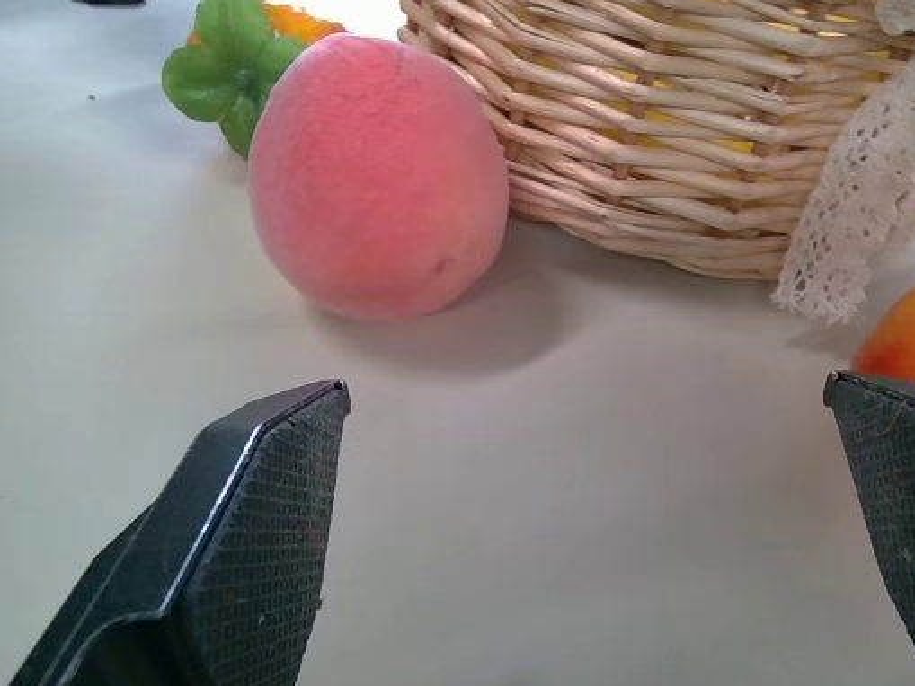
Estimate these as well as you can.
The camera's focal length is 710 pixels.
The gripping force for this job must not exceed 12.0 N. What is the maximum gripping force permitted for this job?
12.0 N
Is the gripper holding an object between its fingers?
No, the gripper is not holding anything between its fingers.
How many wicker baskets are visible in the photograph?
There is one wicker basket visible.
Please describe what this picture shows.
The picture shows two dark, textured gripper fingers above a pale surface, with a fuzzy pink peach-like object, a woven basket with lace trim, and partly visible orange and green items nearby.
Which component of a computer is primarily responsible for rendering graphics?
The graphics processing unit (GPU)
open gripper how much for the thing located at (x=381, y=178)? Reply in plain English.
The thing located at (x=381, y=178): about 2.6 inches.
